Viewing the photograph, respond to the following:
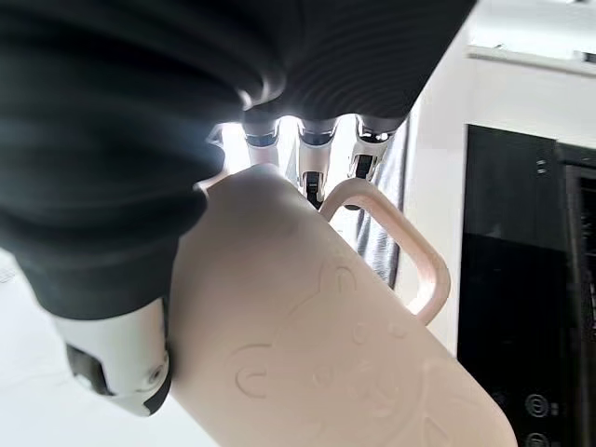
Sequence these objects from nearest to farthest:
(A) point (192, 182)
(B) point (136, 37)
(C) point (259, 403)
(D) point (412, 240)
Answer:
(B) point (136, 37)
(A) point (192, 182)
(C) point (259, 403)
(D) point (412, 240)

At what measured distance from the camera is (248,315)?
0.089 m

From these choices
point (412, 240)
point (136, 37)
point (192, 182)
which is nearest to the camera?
point (136, 37)

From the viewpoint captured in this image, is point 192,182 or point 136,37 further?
point 192,182

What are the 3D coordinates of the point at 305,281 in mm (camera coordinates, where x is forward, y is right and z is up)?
(94, 7, -14)

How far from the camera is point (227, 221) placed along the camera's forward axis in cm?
9.7

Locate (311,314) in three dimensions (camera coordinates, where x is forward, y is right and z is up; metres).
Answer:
(0.091, 0.008, -0.023)

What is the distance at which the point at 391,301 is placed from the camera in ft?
0.337

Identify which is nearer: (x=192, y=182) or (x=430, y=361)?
(x=192, y=182)

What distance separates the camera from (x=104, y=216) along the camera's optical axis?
54mm

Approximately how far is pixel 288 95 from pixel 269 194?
0.114ft

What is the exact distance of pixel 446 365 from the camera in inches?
3.84

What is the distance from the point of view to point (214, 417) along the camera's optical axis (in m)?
0.089

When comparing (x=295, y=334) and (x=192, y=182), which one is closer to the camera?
(x=192, y=182)

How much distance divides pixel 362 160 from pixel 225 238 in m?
0.078

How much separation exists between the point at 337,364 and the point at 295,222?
4.7 centimetres

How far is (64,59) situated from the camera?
0.039 meters

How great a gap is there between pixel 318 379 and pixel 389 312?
0.033 meters

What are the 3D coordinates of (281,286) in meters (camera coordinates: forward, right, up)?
(0.092, -0.001, -0.015)

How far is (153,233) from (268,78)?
1.57 inches

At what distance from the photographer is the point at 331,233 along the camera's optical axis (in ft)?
0.345

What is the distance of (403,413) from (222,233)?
0.255ft

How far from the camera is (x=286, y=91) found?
0.247 ft
